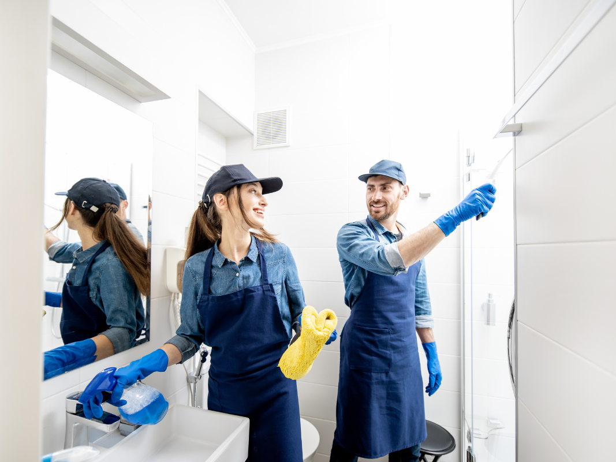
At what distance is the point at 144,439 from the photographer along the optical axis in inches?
35.1

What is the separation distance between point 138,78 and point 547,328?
1.28m

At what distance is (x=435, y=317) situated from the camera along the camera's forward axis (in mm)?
1670

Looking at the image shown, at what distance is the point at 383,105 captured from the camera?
1.79 metres

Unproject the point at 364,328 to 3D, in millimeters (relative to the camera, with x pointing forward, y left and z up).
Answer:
(1348, -248, -434)

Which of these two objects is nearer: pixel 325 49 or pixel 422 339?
pixel 422 339

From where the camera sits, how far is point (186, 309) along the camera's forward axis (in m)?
1.10

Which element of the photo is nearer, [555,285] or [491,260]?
[555,285]

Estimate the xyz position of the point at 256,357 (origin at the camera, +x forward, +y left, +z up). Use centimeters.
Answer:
(108, 18, -45)

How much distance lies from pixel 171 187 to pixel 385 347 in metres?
1.13

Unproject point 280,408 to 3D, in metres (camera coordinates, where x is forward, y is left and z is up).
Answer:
(1.08, 0.10, -0.64)

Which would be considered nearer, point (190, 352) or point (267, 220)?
point (190, 352)

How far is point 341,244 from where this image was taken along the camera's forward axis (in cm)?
134

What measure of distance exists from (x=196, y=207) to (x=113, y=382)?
0.80 m

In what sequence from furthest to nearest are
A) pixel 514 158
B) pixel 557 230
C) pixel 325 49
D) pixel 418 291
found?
1. pixel 325 49
2. pixel 418 291
3. pixel 514 158
4. pixel 557 230

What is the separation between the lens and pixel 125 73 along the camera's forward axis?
94 cm

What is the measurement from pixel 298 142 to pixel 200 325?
1279 mm

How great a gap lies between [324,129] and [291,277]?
1.07m

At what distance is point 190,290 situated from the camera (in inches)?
43.7

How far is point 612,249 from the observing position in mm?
424

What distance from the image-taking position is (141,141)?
107cm

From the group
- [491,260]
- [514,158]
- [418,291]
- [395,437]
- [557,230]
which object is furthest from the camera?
[418,291]

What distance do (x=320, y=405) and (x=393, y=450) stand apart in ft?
2.10
